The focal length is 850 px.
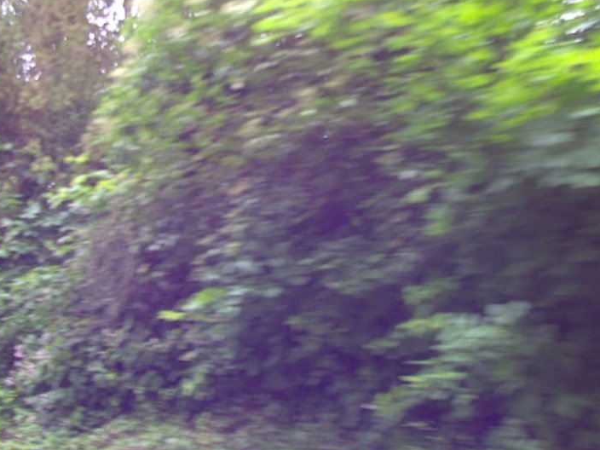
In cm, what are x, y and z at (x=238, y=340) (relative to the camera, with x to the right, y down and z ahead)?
(-51, 93, 693)

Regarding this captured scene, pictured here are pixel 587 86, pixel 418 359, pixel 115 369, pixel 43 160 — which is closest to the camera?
pixel 587 86

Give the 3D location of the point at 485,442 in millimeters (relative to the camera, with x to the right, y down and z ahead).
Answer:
(1198, 1381, 5547)

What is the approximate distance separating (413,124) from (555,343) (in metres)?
2.08

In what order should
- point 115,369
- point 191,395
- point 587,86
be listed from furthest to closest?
point 115,369, point 191,395, point 587,86

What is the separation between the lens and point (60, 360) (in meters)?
7.83

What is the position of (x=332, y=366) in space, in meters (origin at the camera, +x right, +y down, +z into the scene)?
(0.25, 1.11, 6.84)

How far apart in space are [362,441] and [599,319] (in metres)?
1.77

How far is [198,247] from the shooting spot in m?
7.63

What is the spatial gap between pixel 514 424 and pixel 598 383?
0.61m

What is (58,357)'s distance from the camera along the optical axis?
780 cm

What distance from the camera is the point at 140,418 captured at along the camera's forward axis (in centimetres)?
760

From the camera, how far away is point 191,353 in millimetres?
6400

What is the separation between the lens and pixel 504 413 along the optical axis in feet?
18.9

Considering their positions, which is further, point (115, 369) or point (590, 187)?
point (115, 369)

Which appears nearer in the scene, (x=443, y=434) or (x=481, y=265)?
(x=443, y=434)

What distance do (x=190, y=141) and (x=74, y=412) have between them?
2823 mm

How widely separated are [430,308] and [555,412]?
1.12 m

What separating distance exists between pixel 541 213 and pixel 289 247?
1678 millimetres

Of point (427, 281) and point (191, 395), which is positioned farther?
point (191, 395)

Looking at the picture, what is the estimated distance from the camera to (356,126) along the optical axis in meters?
6.52

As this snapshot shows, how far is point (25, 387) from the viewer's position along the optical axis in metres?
8.38

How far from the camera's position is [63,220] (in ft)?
32.3
